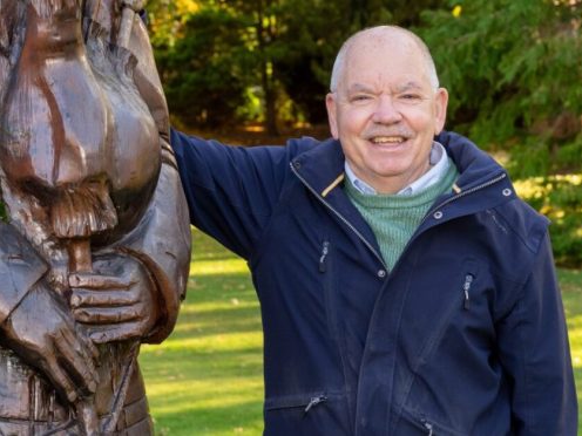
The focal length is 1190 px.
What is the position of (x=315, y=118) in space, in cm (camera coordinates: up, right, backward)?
(175, 42, -2100)

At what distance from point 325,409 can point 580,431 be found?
3900 mm

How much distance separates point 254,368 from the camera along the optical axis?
25.9 ft

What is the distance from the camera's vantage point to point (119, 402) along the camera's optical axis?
9.10 feet

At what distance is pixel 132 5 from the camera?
296cm

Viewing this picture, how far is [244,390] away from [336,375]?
4305 millimetres

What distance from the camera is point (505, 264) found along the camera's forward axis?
3097mm

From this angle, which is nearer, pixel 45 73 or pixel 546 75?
pixel 45 73

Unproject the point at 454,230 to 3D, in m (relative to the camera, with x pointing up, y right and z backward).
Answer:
(-0.03, 0.43, -3.11)

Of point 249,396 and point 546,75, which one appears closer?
point 249,396

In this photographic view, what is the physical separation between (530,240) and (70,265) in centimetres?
122

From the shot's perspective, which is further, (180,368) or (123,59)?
(180,368)

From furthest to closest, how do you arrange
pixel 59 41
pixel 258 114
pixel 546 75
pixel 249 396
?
pixel 258 114, pixel 546 75, pixel 249 396, pixel 59 41

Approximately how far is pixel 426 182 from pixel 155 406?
407cm

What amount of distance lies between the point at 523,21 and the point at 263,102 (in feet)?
35.4

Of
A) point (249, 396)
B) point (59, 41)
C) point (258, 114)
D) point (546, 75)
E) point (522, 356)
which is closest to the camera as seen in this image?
point (59, 41)

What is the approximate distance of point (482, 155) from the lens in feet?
10.4

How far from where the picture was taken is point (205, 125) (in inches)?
857

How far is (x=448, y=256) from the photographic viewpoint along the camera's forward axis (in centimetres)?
309

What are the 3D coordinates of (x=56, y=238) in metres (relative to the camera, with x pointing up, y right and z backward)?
(-0.05, -0.52, -2.65)

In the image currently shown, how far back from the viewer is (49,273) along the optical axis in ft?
8.61

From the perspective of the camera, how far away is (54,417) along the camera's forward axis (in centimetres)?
266

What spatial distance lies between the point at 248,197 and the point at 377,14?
15.4m
